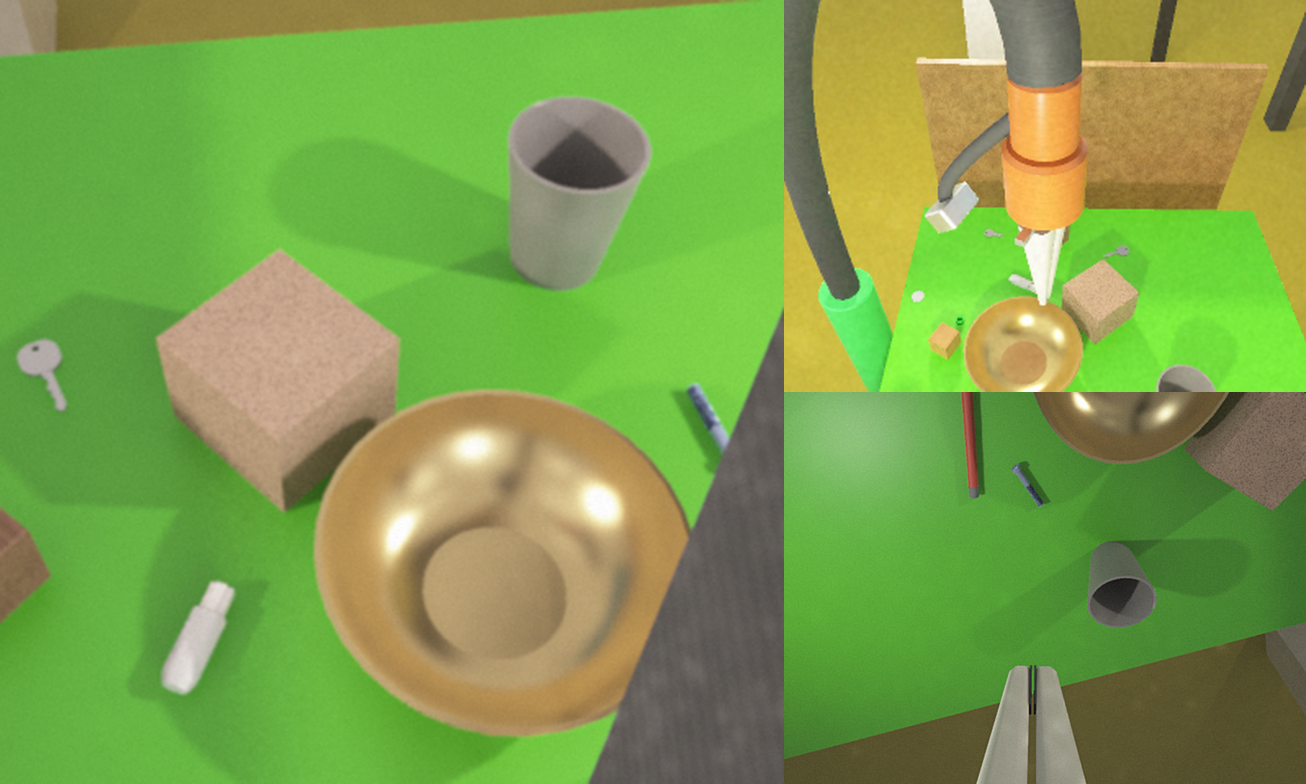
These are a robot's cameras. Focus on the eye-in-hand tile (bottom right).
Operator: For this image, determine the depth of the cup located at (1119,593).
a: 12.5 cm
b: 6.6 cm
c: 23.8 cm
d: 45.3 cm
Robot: d: 45.3 cm
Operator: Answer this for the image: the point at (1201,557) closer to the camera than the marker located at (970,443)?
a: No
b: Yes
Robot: a: No
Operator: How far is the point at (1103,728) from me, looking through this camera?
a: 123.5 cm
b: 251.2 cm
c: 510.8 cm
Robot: b: 251.2 cm
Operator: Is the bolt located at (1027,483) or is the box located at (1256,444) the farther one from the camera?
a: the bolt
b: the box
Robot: a: the bolt
